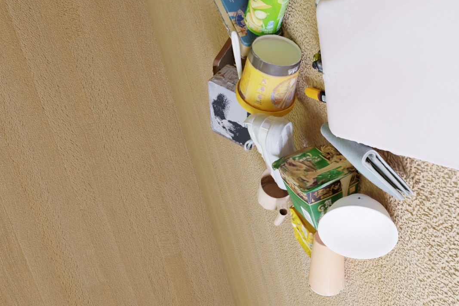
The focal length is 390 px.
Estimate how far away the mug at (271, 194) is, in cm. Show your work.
Edge pixels: (261, 176), (287, 213)
Physical size ≈ 11.2 cm
Size in pixels = √((287 − 261)² + (213 − 176)²) = 45 px
Distance = focal length × physical size ÷ size in pixels = 390 × 11.2 ÷ 45 = 97.1 cm
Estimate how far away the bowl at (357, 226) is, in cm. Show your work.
Edge pixels: (317, 230), (397, 230)
Physical size ≈ 12.5 cm
Size in pixels = 397 − 317 = 80 px
Distance = focal length × physical size ÷ size in pixels = 390 × 12.5 ÷ 80 = 60.9 cm
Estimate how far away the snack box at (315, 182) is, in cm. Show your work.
Edge pixels: (274, 161), (323, 214)
Physical size ≈ 12.4 cm
Size in pixels = √((323 − 274)² + (214 − 161)²) = 72 px
Distance = focal length × physical size ÷ size in pixels = 390 × 12.4 ÷ 72 = 67.2 cm
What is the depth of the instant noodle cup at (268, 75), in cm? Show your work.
Edge pixels: (269, 34), (269, 114)
Physical size ≈ 14.9 cm
Size in pixels = 114 − 34 = 80 px
Distance = focal length × physical size ÷ size in pixels = 390 × 14.9 ÷ 80 = 72.6 cm
